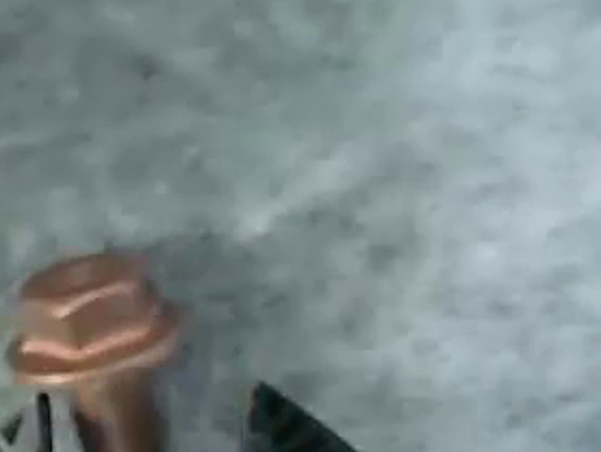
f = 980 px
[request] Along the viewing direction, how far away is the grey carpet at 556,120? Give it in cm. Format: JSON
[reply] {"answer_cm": 13.1}
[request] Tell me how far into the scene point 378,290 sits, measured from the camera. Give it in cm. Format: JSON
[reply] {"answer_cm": 13.2}
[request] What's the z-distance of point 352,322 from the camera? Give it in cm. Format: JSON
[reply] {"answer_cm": 13.3}
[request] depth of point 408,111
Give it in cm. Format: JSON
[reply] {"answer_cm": 12.7}
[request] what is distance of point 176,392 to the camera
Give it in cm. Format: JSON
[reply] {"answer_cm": 13.0}
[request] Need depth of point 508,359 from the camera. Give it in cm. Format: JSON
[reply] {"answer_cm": 13.8}
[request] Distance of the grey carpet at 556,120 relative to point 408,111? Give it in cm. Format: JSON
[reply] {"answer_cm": 1.9}
